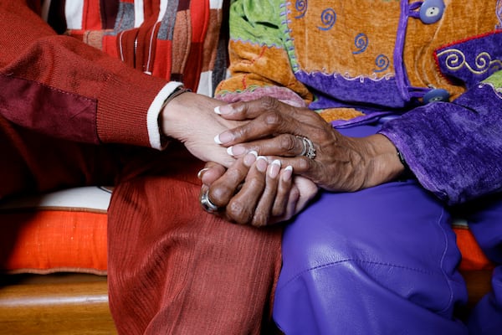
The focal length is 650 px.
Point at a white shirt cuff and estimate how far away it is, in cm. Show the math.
Pixel: (156, 114)
Edge pixels: (151, 146), (167, 83)
Apparent span = √((167 - 151)² + (146 - 83)²) = 65 px
Real span ≈ 7.0 cm
Depth = focal length · real span / apparent span = 650 · 7.0 / 65 = 70.0 cm
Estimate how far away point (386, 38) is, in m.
0.83
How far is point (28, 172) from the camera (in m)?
0.81
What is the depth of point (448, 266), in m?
0.73
